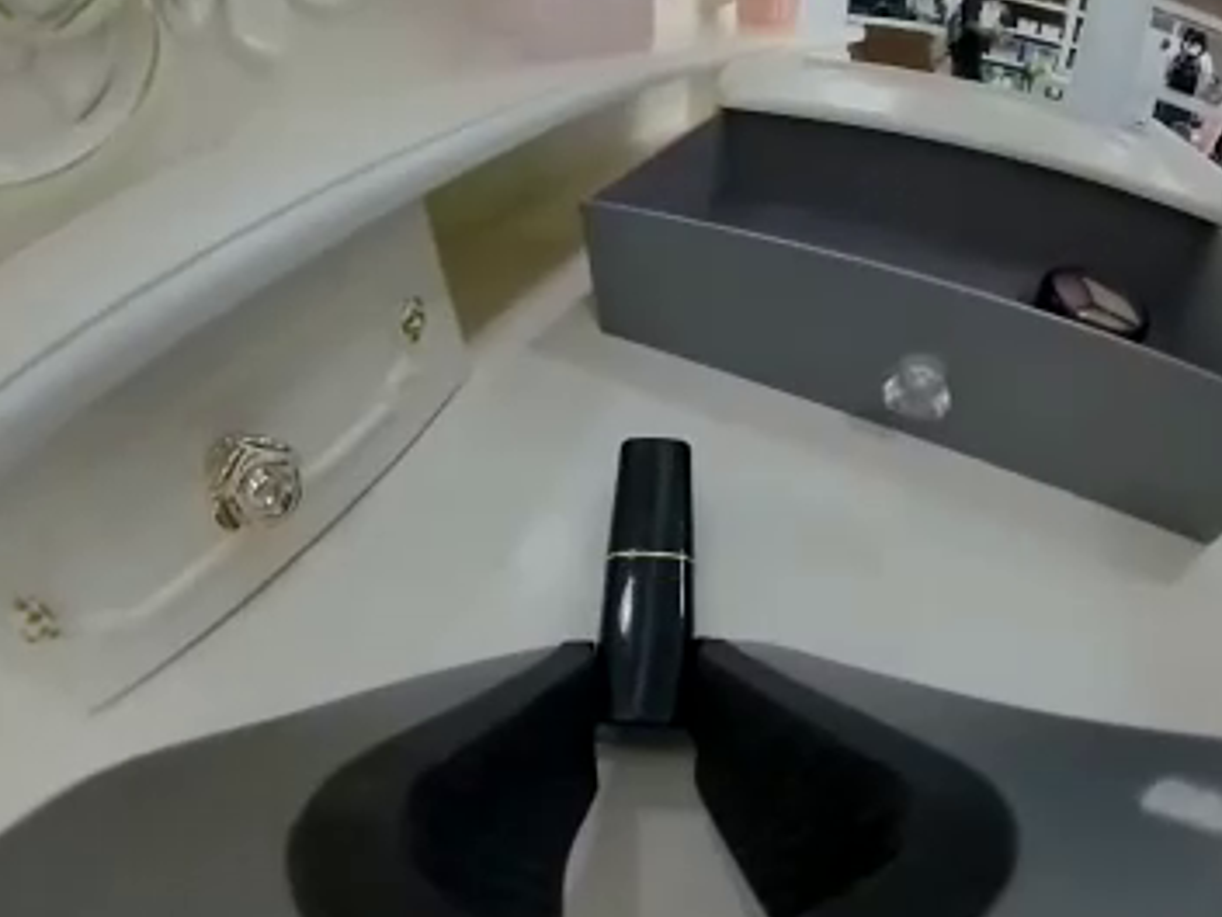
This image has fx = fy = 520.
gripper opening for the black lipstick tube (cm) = 2.0
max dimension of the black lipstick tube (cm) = 6.8
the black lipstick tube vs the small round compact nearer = black lipstick tube
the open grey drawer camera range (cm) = 14.0
